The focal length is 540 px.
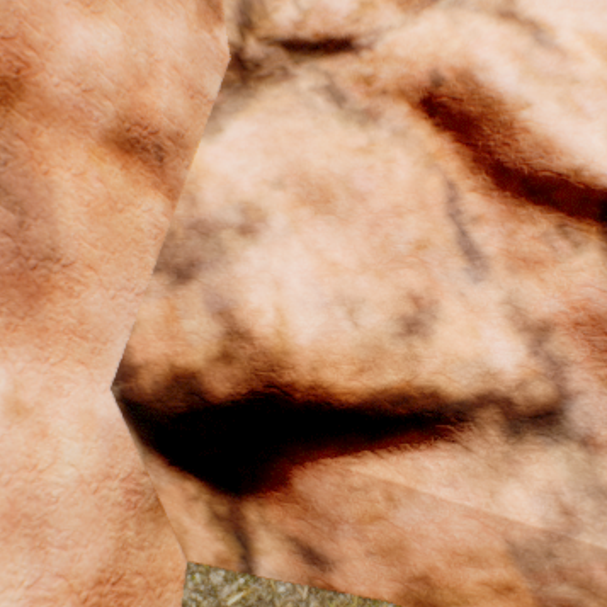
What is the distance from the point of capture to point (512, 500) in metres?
2.27

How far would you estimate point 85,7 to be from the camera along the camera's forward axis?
3.66 m

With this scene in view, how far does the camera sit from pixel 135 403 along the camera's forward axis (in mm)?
3007

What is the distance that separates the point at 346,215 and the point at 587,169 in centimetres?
138

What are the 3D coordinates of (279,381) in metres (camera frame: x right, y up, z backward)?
(-0.11, -0.42, -2.87)

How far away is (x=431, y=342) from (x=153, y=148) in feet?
7.00

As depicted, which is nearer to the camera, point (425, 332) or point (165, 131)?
point (425, 332)

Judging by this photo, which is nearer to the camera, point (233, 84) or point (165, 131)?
point (165, 131)

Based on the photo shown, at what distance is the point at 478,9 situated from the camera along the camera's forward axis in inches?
150

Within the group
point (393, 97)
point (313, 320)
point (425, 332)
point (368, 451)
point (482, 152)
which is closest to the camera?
point (368, 451)

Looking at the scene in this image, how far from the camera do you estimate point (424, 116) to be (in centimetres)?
363

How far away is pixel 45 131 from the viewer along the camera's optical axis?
3241mm

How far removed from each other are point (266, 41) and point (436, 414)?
323 cm

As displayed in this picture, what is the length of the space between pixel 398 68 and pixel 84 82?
193 cm

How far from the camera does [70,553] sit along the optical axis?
2658 mm

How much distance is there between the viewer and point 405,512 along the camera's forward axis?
245 cm

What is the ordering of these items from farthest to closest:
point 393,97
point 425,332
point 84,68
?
1. point 393,97
2. point 84,68
3. point 425,332

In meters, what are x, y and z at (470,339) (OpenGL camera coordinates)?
(0.88, -0.19, -2.78)

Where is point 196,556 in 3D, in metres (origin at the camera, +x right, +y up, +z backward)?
(-0.61, -1.46, -3.03)

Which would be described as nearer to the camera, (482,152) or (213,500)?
(213,500)

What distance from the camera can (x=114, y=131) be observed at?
3.56m

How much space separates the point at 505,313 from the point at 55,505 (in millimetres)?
2458

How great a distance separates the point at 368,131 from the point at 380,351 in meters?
1.64
